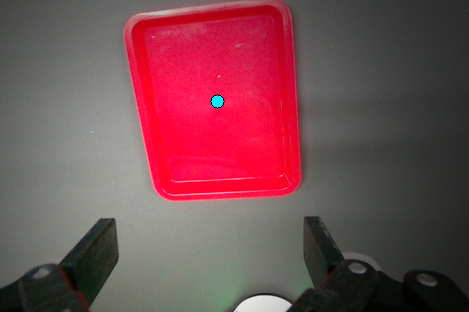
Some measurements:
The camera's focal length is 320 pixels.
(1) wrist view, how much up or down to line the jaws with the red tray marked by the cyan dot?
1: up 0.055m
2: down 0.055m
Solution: 1
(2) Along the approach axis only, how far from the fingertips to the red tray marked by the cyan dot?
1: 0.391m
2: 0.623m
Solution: 1
